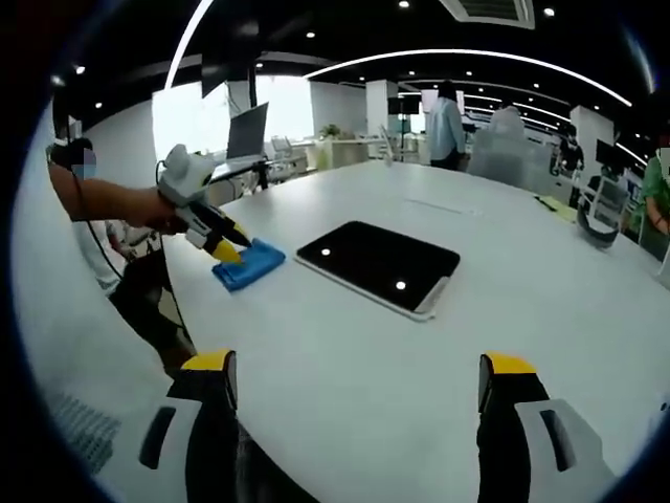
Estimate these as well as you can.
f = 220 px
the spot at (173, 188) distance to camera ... 216mm
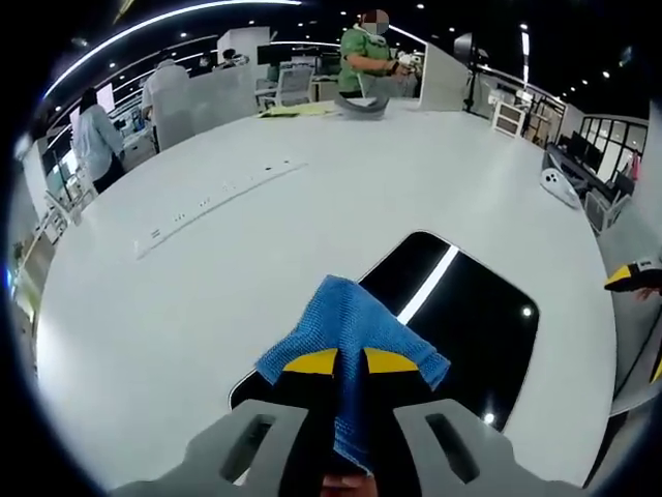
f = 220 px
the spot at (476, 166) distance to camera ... 375mm
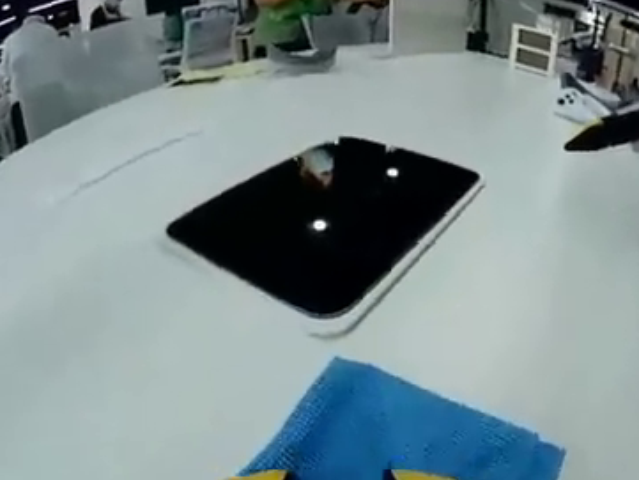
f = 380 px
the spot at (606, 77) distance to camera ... 4879mm
